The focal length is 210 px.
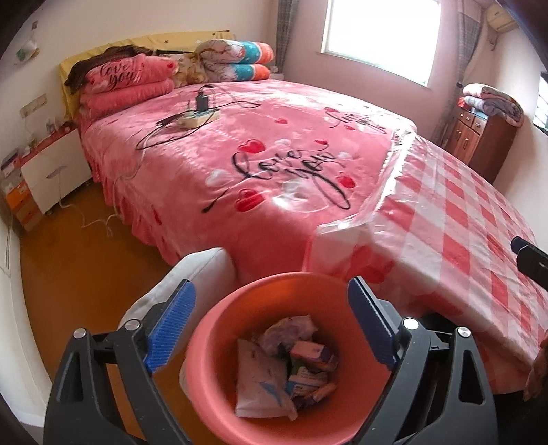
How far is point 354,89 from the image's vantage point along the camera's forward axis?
2.15 metres

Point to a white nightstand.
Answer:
[54, 170]

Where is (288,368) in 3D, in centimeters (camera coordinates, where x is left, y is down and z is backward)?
(-2.4, 23.3, -27.9)

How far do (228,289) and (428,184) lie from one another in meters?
0.41

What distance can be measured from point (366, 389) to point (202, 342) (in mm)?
205

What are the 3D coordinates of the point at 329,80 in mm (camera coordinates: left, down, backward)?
(-733, -1867, -2245)

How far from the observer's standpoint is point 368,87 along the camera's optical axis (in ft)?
6.74

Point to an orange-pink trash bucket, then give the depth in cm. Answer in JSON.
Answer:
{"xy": [208, 349], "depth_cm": 17.0}

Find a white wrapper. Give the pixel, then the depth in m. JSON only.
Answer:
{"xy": [257, 381], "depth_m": 0.218}

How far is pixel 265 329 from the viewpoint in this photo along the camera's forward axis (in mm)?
303

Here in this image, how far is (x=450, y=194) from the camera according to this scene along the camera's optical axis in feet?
1.00

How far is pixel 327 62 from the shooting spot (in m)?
2.11

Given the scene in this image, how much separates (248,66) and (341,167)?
1674 mm

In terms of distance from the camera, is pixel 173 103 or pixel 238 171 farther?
pixel 173 103

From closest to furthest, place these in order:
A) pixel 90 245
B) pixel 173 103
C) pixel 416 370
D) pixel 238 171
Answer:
pixel 416 370, pixel 238 171, pixel 90 245, pixel 173 103

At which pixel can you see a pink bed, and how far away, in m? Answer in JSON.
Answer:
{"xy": [260, 144], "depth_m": 0.573}

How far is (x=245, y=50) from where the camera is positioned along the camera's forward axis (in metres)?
1.35

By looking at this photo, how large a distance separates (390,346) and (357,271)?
0.561ft

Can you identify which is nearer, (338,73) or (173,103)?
(173,103)

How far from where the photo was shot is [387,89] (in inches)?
76.02

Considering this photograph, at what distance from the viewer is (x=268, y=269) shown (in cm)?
33.3

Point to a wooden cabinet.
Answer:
(481,136)

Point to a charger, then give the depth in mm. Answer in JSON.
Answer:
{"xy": [202, 102], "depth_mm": 707}
